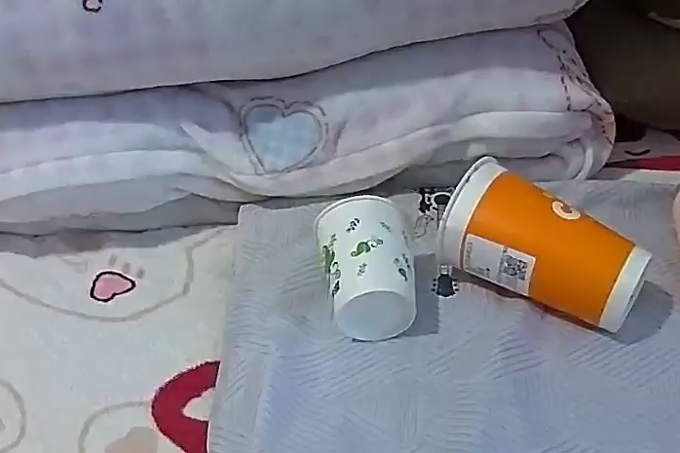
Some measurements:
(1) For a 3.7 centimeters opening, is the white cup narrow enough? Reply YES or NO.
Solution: NO
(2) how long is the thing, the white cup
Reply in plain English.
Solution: Around 10.0 centimeters long.
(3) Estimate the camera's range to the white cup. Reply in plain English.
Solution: I'd estimate 46.3 centimeters.
